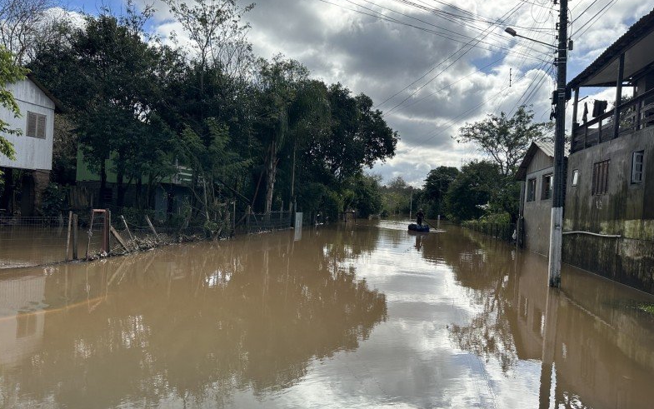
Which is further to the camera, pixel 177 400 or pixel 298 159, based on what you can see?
pixel 298 159

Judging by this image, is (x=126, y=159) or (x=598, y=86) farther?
(x=126, y=159)

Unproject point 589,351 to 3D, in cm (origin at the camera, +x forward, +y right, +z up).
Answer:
(688, 389, -218)

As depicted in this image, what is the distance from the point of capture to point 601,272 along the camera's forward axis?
13957 millimetres

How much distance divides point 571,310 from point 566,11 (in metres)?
7.81

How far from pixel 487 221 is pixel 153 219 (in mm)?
25808

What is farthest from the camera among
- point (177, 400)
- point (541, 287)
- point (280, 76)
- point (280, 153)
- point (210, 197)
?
point (280, 153)

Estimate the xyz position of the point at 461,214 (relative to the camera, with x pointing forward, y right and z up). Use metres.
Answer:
(50.56, 14.59, -1.09)

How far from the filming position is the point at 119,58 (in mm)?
23349

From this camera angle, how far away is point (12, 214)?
2326cm

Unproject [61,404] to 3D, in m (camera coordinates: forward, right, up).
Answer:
(4.38, -2.50, -1.88)

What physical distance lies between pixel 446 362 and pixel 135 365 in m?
3.89

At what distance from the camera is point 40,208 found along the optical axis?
2182 centimetres

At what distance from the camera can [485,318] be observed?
8.85 m

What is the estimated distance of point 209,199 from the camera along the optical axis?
21.9 m

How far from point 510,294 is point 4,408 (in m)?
10.5

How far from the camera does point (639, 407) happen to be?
491cm

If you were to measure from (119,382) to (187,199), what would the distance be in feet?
59.6

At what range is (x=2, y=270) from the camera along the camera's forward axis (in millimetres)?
10975

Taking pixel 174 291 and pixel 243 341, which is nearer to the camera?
pixel 243 341

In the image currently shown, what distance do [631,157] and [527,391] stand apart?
1020 cm

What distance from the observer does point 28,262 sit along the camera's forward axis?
476 inches

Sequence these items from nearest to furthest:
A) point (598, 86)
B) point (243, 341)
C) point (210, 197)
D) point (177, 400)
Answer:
point (177, 400) → point (243, 341) → point (598, 86) → point (210, 197)
